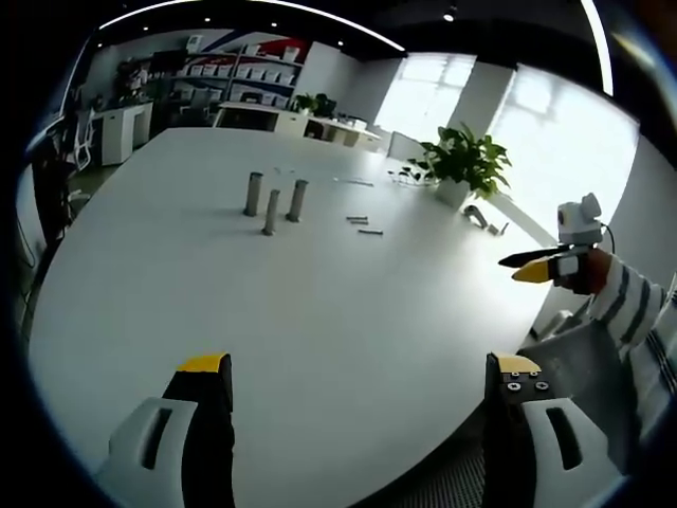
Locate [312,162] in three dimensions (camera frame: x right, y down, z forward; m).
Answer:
(-0.131, -0.300, 0.650)

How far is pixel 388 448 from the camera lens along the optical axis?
0.435 feet

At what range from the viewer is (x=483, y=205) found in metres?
1.350

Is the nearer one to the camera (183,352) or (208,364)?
(208,364)

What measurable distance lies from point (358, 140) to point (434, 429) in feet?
11.239

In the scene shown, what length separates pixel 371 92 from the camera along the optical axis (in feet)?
12.674

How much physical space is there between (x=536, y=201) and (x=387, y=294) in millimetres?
2493

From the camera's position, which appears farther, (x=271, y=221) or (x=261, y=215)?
(x=261, y=215)

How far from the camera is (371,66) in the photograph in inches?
147.81

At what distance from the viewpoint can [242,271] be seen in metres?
0.229

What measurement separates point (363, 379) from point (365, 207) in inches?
14.94

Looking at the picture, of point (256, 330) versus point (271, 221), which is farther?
point (271, 221)

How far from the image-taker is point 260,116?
3.869 m

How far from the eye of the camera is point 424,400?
179mm

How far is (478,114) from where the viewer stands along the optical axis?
2.061 m

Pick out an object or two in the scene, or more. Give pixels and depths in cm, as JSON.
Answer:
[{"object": "metal pins", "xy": [273, 206], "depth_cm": 27.2}]

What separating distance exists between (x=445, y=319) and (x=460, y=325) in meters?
0.028

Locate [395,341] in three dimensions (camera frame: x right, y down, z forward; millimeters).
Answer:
(44, 91, 229)
